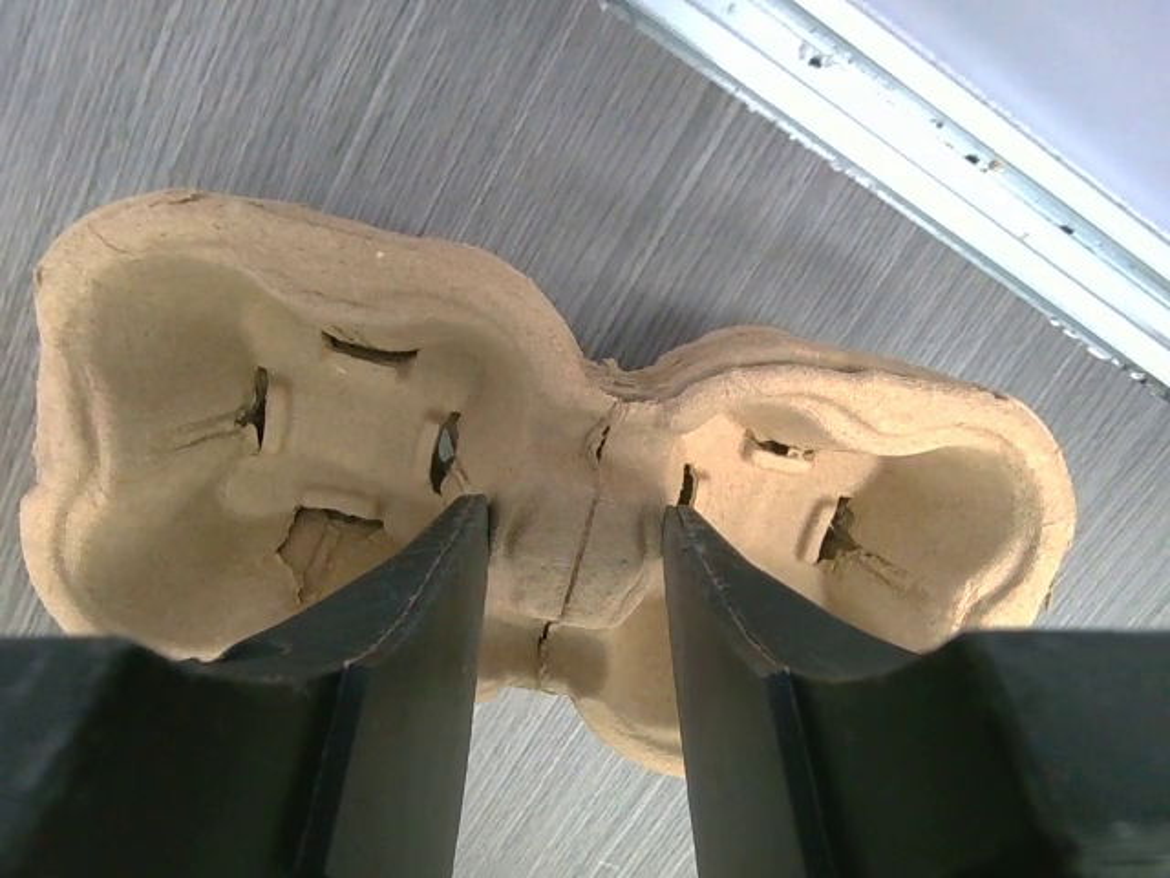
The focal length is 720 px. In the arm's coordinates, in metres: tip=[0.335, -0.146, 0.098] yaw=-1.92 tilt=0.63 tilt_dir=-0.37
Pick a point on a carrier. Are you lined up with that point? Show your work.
Carrier: at (203, 350)
Where the gripper would land if it went straight down: (574, 524)
Offset right in the picture ≈ -0.078 m
Offset up in the picture ≈ 0.034 m
Picture right, in the arm's axes = (cos(yaw), sin(yaw)) = (cos(-1.92), sin(-1.92)) = (-0.342, -0.940)
Picture up, in the arm's axes = (-sin(yaw), cos(yaw)) = (0.940, -0.342)
Move = offset right * picture right + offset up * picture up = -0.078 * (-0.342, -0.940) + 0.034 * (0.940, -0.342) = (0.059, 0.062) m
Target = tip + move = (0.335, -0.146) + (0.059, 0.062) = (0.394, -0.084) m
Distance to move = sqrt(0.059^2 + 0.062^2) = 0.086 m
Lined up (within 0.02 m)? 0.086 >= 0.02, so no
